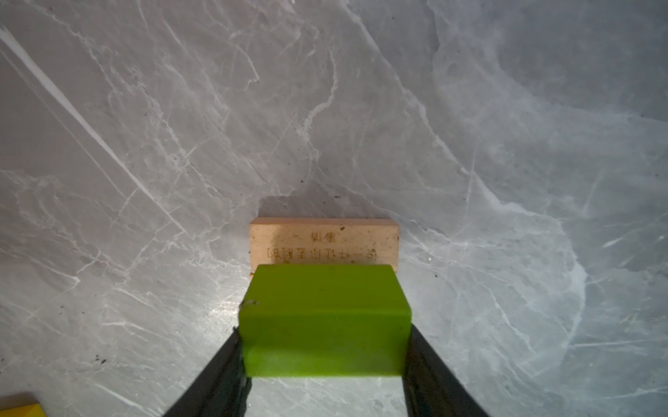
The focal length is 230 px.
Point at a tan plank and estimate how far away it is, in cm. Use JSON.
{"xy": [286, 239], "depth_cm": 11.7}
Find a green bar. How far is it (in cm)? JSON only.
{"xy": [325, 317], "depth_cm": 8.1}
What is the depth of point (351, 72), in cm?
11.7
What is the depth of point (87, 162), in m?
0.123
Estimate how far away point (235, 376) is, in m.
0.077
